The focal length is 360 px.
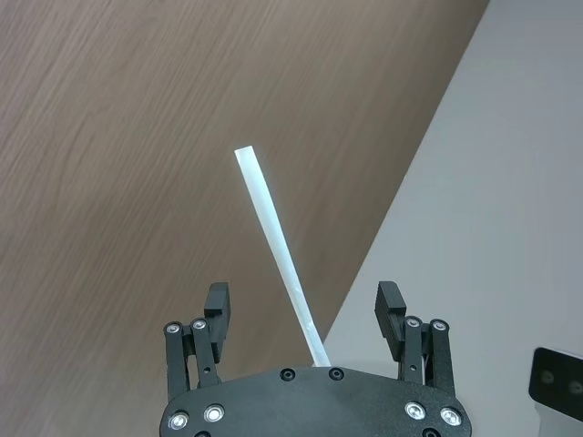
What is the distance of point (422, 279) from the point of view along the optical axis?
737 mm

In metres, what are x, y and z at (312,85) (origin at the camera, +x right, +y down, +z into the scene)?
(0.029, -0.176, 0.465)

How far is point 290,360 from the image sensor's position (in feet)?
2.361

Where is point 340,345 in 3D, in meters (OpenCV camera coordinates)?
(0.109, 0.276, 0.788)

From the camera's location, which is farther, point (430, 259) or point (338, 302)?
point (338, 302)

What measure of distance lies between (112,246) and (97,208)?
0.042 metres

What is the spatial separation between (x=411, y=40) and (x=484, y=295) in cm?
48.3

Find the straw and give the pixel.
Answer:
(273, 237)

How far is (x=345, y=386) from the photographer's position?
13.2 centimetres

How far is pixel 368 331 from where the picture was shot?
76.5 centimetres

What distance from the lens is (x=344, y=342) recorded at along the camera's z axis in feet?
2.575

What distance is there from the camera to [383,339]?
29.40 inches

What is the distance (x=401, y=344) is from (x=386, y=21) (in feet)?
1.763

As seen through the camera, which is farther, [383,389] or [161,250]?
[161,250]

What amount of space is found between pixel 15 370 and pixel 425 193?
739 millimetres

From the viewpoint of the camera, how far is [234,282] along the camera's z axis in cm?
49.1

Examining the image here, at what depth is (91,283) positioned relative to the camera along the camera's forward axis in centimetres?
32.9

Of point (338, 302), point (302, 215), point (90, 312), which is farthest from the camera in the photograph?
point (338, 302)
